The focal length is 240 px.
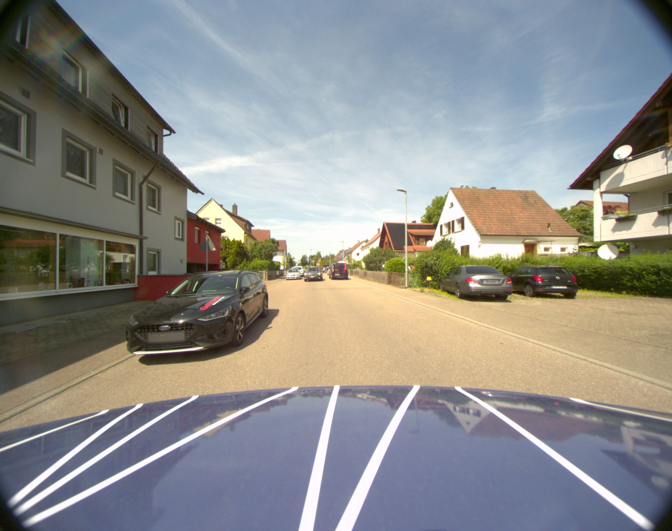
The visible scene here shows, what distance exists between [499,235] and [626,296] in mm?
8875

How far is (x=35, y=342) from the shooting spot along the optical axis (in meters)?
5.15

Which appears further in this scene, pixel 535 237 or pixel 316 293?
pixel 535 237

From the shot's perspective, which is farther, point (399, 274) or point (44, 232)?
point (399, 274)

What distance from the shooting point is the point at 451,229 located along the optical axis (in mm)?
23602

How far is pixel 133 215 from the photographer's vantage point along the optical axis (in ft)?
33.6

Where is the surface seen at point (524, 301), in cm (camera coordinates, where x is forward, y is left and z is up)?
(1009, -800, -144)

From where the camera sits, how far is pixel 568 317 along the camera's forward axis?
23.4 ft

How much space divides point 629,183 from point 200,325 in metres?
19.3

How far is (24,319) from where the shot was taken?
624 cm

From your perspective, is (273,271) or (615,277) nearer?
(615,277)

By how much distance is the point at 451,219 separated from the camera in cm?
2373

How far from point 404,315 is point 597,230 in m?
13.7

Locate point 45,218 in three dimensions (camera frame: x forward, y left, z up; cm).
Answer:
(672, 831, 142)

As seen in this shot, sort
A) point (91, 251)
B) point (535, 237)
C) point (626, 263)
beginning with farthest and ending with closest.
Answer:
point (535, 237) > point (626, 263) > point (91, 251)

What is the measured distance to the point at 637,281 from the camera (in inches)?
425

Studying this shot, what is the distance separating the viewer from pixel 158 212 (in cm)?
1202

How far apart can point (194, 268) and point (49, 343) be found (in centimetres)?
1621

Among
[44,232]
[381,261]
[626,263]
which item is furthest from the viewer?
[381,261]

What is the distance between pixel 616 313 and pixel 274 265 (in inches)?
1172

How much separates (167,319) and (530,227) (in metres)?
26.1

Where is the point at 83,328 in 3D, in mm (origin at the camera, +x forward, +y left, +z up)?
(6265, 6737, -1602)

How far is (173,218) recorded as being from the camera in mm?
13376
